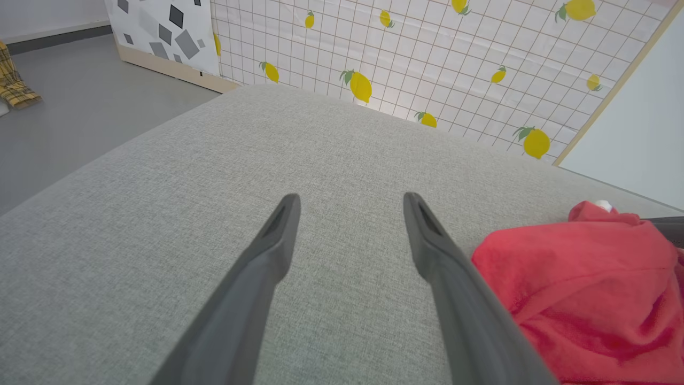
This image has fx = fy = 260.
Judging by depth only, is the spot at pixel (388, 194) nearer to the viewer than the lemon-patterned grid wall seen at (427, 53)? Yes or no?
yes

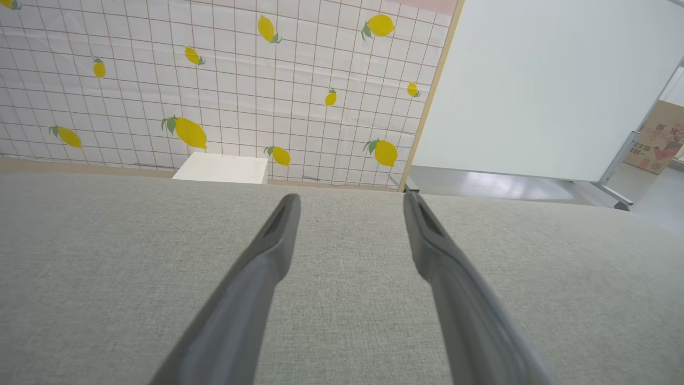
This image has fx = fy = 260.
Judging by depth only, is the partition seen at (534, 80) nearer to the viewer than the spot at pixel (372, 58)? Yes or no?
no

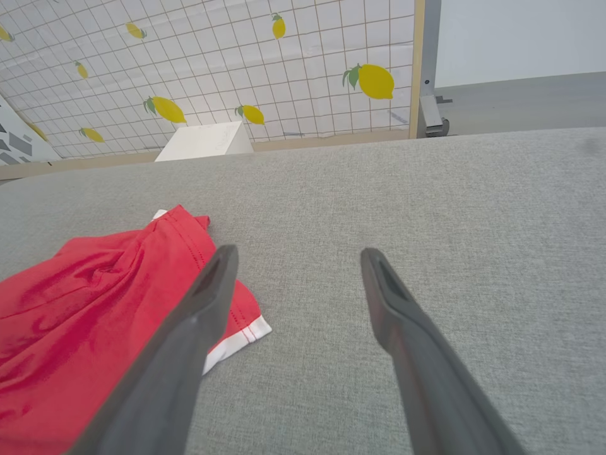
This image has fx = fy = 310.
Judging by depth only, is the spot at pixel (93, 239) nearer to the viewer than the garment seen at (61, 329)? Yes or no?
no

